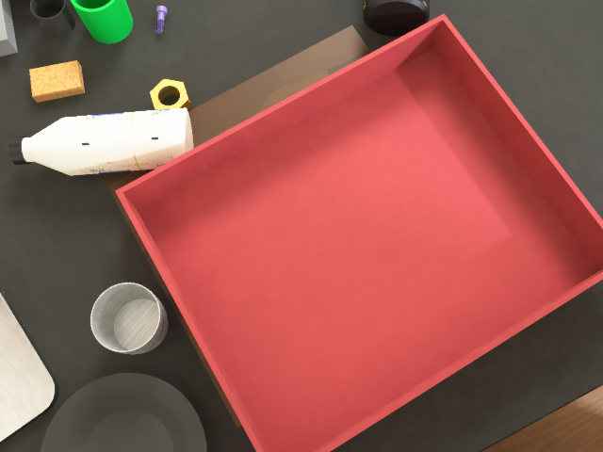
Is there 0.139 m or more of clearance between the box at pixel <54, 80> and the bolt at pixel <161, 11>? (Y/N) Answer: N
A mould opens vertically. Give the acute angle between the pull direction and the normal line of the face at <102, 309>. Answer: 87°
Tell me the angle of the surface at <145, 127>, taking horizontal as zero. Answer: 0°
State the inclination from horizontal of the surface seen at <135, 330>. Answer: 0°
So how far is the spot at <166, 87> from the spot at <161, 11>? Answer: 0.106 m
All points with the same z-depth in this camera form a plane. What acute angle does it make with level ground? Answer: 17°
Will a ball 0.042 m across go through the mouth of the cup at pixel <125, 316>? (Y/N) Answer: Y
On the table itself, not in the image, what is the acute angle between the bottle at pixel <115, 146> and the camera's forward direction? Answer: 88°
